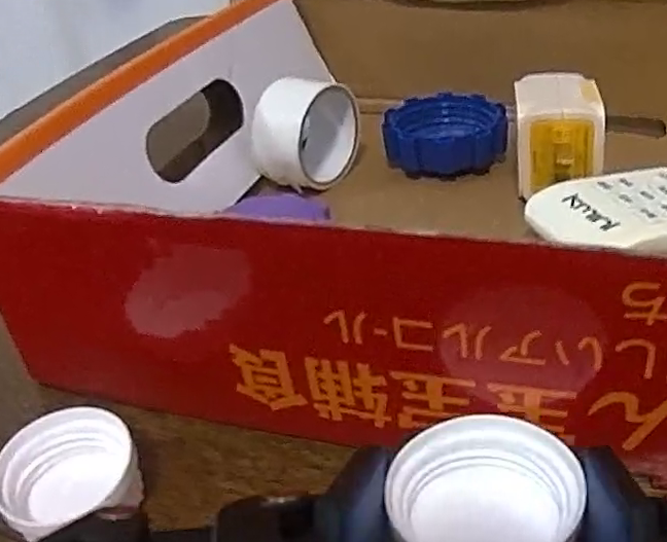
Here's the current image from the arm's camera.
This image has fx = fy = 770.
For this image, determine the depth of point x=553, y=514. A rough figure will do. 0.12 m
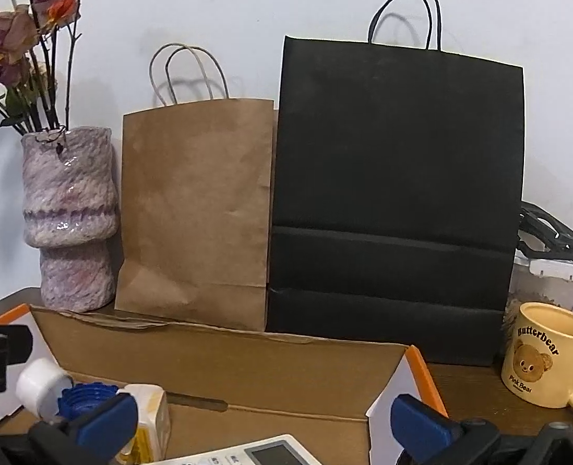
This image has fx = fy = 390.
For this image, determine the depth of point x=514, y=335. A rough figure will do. 0.33 m
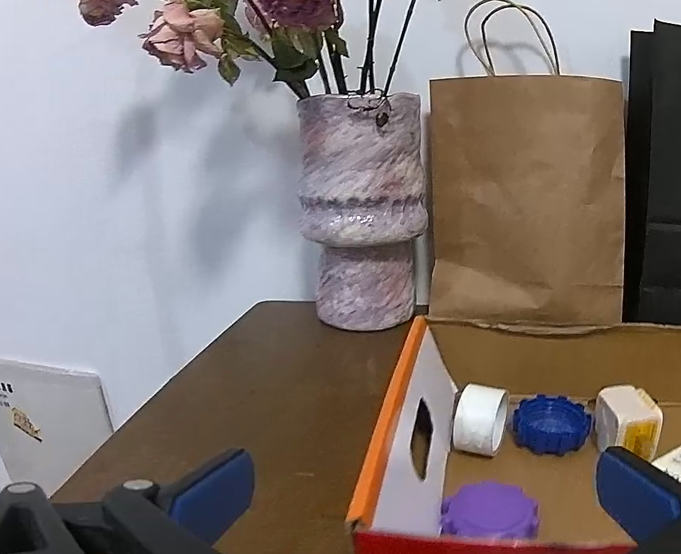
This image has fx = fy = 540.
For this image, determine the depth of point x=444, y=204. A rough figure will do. 0.56 m
